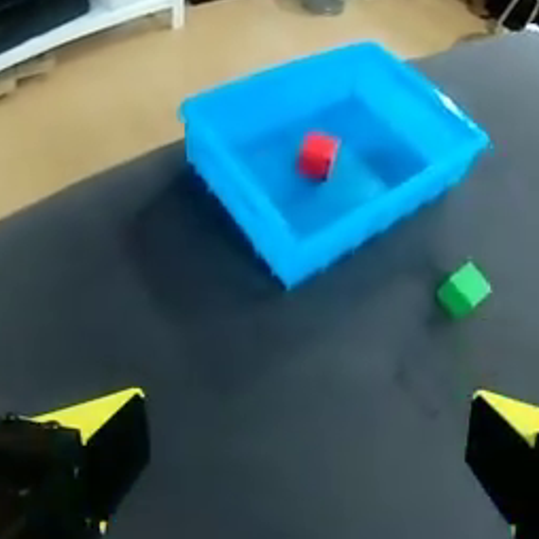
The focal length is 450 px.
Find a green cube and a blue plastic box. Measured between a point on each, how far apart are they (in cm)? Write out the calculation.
Green cube: pixel (463, 289), depth ≈ 33.8 cm
Blue plastic box: pixel (406, 141), depth ≈ 45.6 cm
Gap in the image plane ≈ 14.4 cm
Depth gap = 45.6 − 33.8 = 11.8 cm
Straight-line distance = √(gap in the image plane² + depth gap²) = √(14.4² + 11.8²) = 18.6 cm
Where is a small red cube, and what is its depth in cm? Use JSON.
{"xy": [321, 149], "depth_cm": 38.7}
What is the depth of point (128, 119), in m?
1.394
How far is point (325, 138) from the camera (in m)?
0.392
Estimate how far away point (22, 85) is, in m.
1.413
